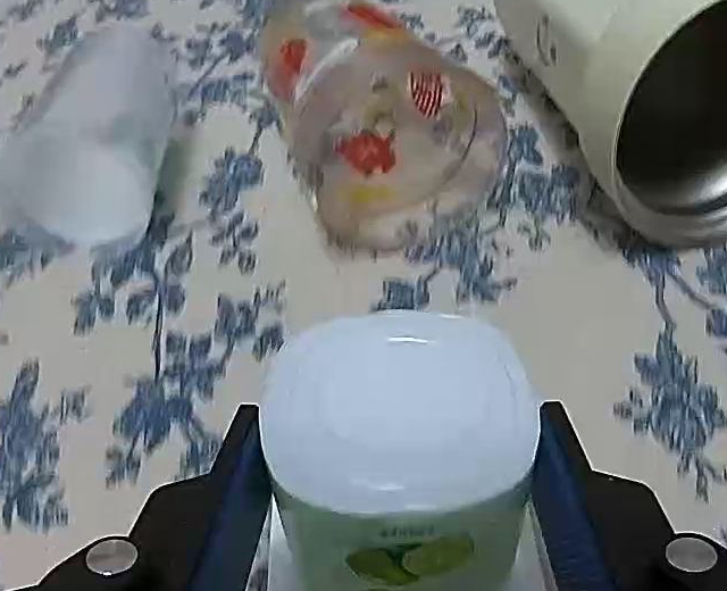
Q1. Work out which of the cream steel-lined tumbler at pixel (678,78) and point (384,497) is closer to the camera. Answer in a sentence.
A1. Point (384,497) is closer.

Q2. Looking at this photo, what's the depth of the lime label at pixel (410,563)? Tell me briefly.
A2. Estimated at 4.2 in.

Q3. Which sits in front relative to the camera, point (266,99) or point (703,330)? Tell me briefly.
A3. Point (703,330).

